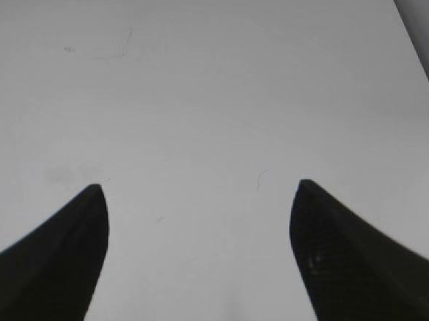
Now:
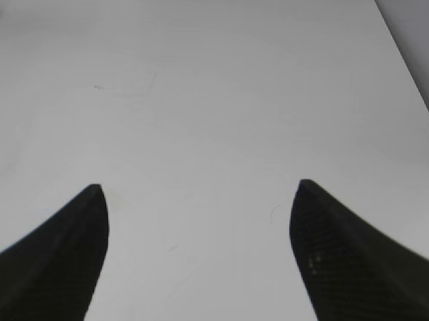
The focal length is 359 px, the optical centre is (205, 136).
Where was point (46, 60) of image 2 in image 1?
[8, 23]
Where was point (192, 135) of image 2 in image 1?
[173, 101]
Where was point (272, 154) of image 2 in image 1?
[258, 116]
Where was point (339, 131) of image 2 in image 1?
[327, 89]
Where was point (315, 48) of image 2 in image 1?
out of view
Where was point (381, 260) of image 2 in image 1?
on the gripper
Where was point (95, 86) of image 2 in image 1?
[65, 51]
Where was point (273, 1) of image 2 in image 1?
out of view
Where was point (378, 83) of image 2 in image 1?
[366, 35]
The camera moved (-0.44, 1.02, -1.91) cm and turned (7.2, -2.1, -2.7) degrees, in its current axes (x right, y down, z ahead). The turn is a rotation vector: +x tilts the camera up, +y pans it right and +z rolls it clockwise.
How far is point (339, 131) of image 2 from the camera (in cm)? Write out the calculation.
In image 1: (327, 89)
Lens distortion: small
Without the rotation = (327, 89) rotated by (-7.2, 2.1, 2.7) degrees = (342, 140)
Parallax in y = 140 - 131 = 9 px, too small to triangulate
Depth ≈ 41.1 cm
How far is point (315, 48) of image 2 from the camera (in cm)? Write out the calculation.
In image 1: out of view, so can't triangulate
Depth ≈ 50.4 cm
